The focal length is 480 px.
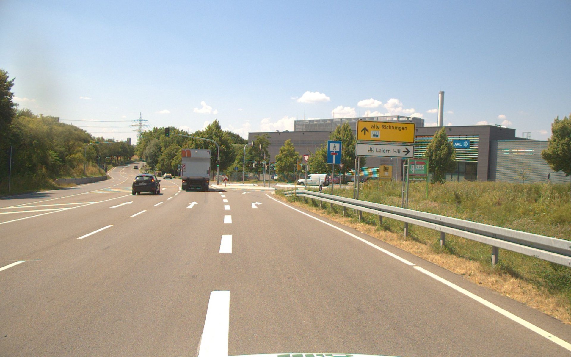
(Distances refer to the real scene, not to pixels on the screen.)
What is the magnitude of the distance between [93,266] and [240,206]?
15.6m

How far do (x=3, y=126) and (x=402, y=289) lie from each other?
3390 centimetres

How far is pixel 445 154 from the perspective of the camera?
233 feet

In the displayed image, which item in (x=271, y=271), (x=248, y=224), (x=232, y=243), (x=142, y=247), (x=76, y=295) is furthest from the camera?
(x=248, y=224)

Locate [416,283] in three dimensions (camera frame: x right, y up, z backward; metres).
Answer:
(1.80, -1.47, -6.87)

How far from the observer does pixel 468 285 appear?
690cm

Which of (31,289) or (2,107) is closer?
(31,289)

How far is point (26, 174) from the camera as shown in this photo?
152 feet

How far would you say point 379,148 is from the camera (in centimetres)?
1800

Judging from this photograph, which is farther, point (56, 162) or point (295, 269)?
point (56, 162)

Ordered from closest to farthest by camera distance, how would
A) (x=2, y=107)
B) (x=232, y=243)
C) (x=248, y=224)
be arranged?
(x=232, y=243) < (x=248, y=224) < (x=2, y=107)

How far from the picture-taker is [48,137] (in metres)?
50.0

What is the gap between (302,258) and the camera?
8967 millimetres

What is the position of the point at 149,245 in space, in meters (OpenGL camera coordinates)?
(-3.03, -1.44, -10.38)

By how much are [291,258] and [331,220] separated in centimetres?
809

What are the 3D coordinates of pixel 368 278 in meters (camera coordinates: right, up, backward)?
(1.19, -1.49, -7.27)

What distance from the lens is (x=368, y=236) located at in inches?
492

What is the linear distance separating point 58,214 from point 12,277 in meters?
12.4

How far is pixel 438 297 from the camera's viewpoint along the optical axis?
614 centimetres

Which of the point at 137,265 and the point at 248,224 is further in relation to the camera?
the point at 248,224

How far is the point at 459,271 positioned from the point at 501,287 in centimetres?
116

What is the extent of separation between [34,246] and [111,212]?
9090 mm

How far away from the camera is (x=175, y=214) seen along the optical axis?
61.9 feet
